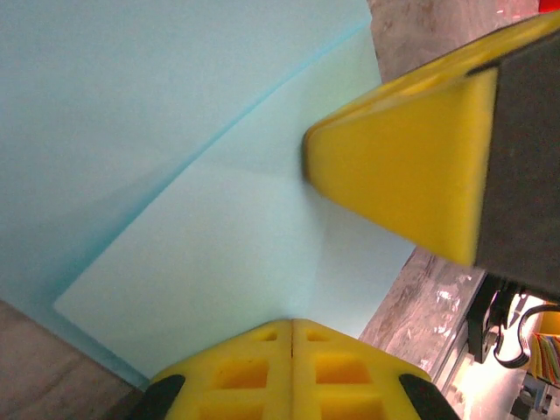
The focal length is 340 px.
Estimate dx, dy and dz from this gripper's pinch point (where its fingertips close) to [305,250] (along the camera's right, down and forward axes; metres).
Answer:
(0.005, -0.024, 0.001)

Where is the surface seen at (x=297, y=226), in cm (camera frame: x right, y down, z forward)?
(0.3, 0.4, 8.9)

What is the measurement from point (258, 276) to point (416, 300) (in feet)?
0.355

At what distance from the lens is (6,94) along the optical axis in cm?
4.3

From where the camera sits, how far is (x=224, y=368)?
0.230 ft

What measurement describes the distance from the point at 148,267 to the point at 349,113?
0.172ft

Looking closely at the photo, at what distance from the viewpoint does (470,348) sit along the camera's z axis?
0.270 metres

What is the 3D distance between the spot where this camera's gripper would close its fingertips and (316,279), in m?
0.018

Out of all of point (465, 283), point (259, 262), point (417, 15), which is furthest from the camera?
point (465, 283)

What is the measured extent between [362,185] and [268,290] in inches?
1.39

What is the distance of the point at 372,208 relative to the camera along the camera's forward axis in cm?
7.2

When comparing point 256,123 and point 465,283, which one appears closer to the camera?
point 256,123

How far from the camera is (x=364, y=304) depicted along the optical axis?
12.5 cm

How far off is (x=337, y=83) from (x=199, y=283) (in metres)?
0.059

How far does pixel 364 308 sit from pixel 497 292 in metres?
0.189

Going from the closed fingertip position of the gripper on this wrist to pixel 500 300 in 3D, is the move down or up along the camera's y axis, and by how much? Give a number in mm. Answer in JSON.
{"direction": "down", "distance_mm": 36}

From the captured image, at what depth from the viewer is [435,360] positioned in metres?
0.210

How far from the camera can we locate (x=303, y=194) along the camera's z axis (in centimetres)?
8.8

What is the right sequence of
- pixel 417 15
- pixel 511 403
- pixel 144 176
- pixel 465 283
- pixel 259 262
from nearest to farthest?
1. pixel 144 176
2. pixel 259 262
3. pixel 417 15
4. pixel 465 283
5. pixel 511 403

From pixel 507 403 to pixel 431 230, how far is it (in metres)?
0.673

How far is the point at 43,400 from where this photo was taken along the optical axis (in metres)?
0.054

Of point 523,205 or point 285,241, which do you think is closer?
point 523,205

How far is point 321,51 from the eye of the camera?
0.081 m

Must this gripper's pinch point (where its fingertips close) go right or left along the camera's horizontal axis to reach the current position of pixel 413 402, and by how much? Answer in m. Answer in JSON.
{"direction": "right", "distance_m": 0.020}

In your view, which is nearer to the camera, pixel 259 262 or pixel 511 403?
pixel 259 262

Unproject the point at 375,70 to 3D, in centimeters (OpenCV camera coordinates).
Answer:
(2.6, -4.0, 9.9)

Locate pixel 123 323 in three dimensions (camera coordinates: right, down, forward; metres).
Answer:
(-0.029, 0.020, 0.061)
